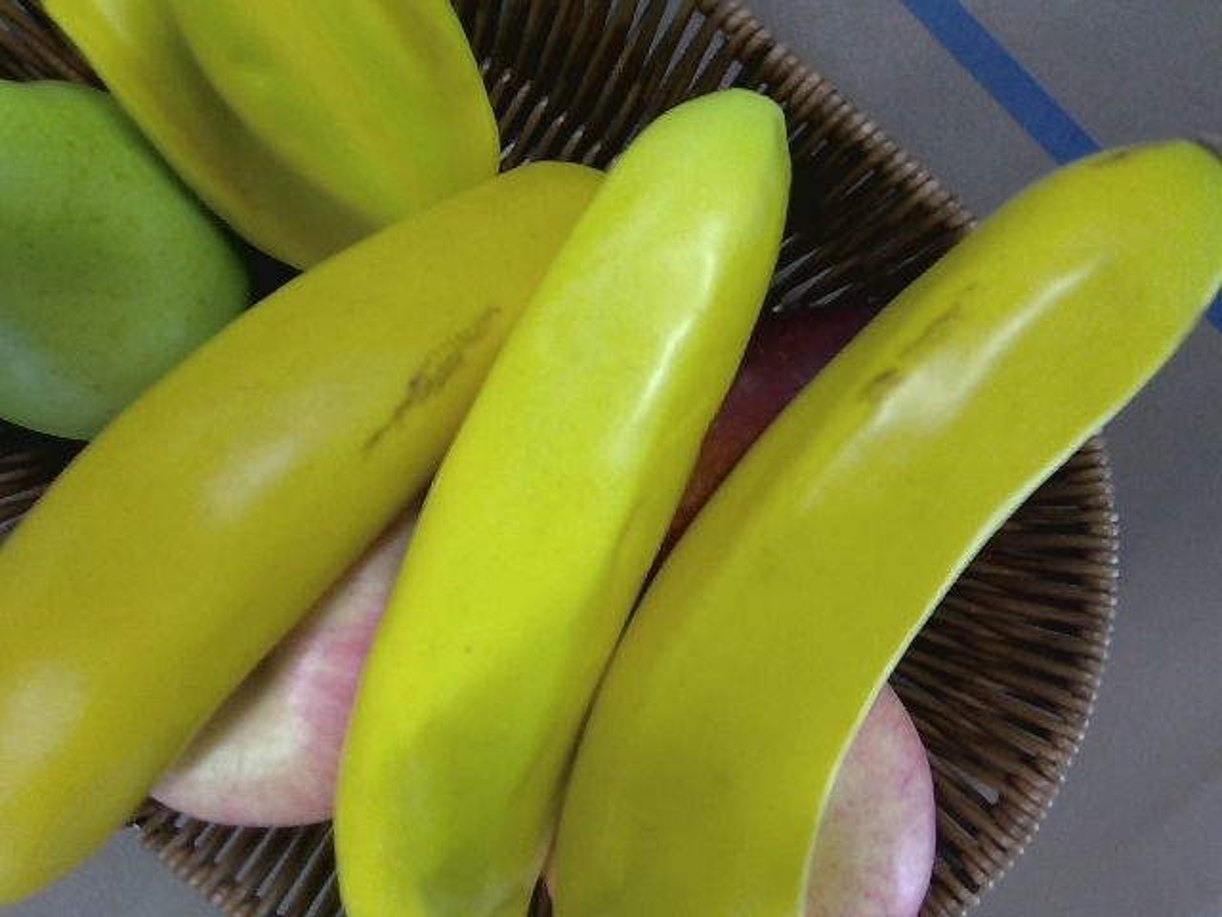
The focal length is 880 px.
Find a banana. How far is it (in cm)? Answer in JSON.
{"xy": [554, 495], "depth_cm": 13.3}
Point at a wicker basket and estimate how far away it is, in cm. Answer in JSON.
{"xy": [995, 682], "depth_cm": 21.0}
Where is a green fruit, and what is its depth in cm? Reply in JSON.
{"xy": [121, 276], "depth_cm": 17.2}
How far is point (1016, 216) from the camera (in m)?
0.14
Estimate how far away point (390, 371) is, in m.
0.14
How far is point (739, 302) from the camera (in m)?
0.15
